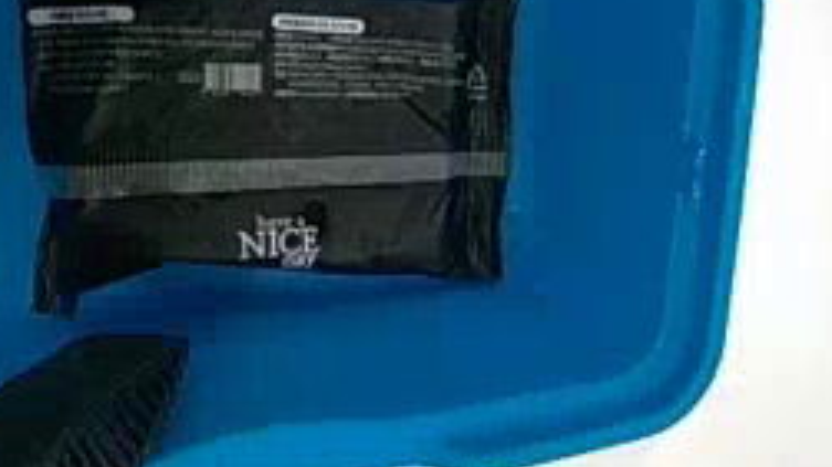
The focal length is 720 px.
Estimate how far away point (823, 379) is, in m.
0.317
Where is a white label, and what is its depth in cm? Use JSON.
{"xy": [326, 24], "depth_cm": 19.0}
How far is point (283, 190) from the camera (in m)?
0.193
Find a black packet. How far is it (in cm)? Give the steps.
Pixel: (266, 120)
Edge pixels: (31, 135), (508, 135)
Apparent size = 508 − 31 = 477 px
True size ≈ 12.7 cm
Distance = focal length × true size / apparent size = 720 × 12.7 / 477 = 19.2 cm
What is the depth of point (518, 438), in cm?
17.7
